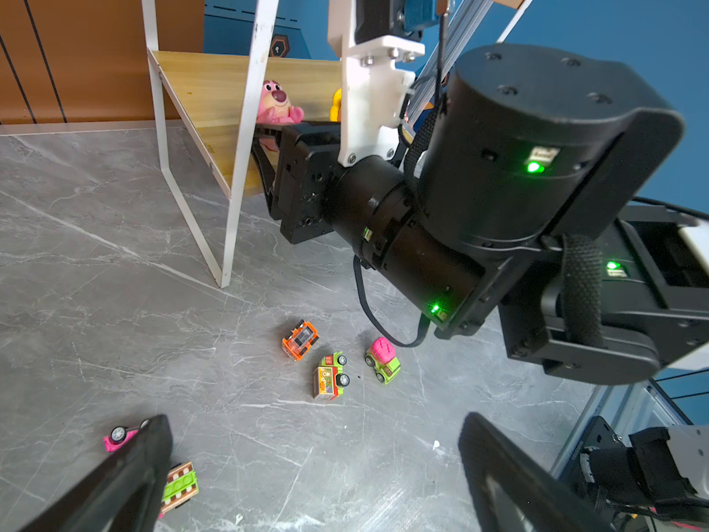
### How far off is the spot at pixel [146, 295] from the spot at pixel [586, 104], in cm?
39.2 cm

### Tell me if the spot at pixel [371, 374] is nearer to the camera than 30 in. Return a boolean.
true

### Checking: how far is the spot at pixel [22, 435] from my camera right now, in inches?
8.8 in

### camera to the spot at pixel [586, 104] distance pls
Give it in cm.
9.9 cm

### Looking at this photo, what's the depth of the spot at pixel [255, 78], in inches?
6.9 in

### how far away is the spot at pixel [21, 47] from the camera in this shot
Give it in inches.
12.3 in

